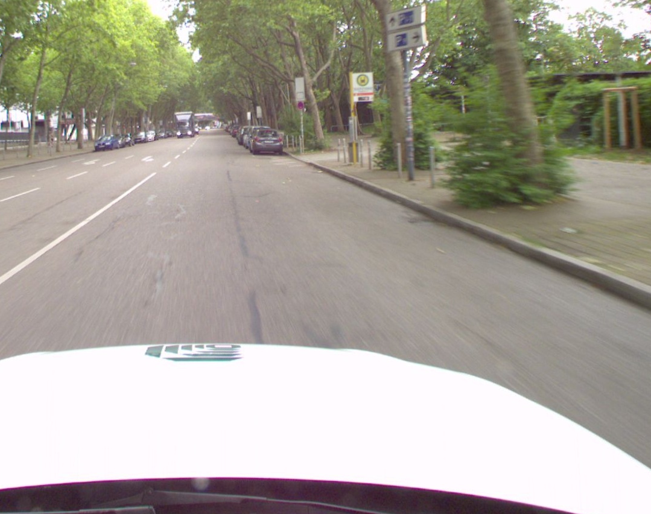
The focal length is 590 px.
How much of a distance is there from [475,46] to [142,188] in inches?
1822

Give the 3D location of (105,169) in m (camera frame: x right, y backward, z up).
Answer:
(-8.66, -21.94, 3.18)

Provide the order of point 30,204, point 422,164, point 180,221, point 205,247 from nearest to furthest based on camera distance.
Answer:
point 205,247, point 180,221, point 30,204, point 422,164

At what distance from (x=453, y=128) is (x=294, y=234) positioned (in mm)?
3943

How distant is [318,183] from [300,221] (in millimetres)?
6737

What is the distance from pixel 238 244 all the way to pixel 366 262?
1666 mm

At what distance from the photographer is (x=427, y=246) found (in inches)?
326

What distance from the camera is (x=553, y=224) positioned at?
365 inches

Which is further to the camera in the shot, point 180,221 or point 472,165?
point 472,165

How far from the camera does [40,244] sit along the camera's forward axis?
768 cm

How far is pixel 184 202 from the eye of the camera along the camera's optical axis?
1187 centimetres

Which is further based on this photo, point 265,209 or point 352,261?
point 265,209

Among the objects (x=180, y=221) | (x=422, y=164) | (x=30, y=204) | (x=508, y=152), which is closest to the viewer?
(x=180, y=221)

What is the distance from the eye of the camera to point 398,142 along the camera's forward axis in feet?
58.2

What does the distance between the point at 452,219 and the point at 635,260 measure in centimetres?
329

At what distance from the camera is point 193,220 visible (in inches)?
378

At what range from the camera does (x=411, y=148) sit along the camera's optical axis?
17.6 meters

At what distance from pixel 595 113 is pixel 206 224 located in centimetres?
1807

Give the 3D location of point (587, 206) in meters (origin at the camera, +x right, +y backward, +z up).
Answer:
(3.91, -10.39, 0.87)

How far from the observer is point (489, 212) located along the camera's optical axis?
1028 cm

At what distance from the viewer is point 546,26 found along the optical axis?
57036mm

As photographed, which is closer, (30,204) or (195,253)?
(195,253)

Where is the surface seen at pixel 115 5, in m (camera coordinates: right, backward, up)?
(-16.46, -41.83, 19.37)
